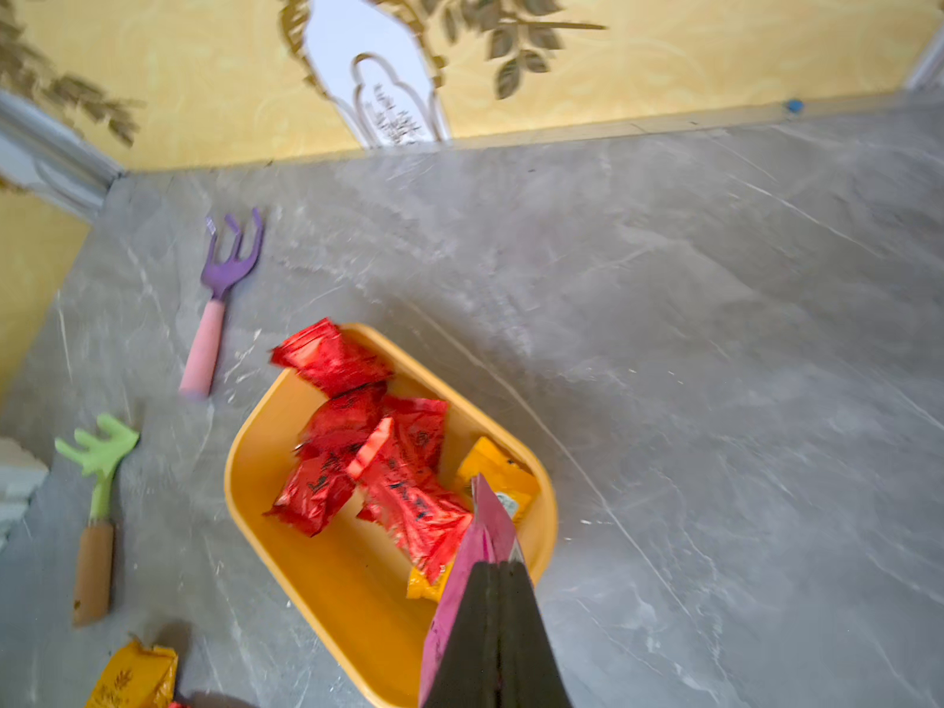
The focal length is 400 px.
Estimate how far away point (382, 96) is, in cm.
43.7
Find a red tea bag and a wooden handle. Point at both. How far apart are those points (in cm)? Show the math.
Red tea bag: at (319, 352), depth: about 29.6 cm
Wooden handle: at (95, 554), depth: about 37.4 cm
Gap across the image: about 30.3 cm
Depth gap = 37.4 - 29.6 = 7.8 cm
Total distance = sqrt(gap across the image^2 + depth gap^2) = sqrt(30.3^2 + 7.8^2) = 31.3 cm
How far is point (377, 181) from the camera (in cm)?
46.4
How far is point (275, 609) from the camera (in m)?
0.332
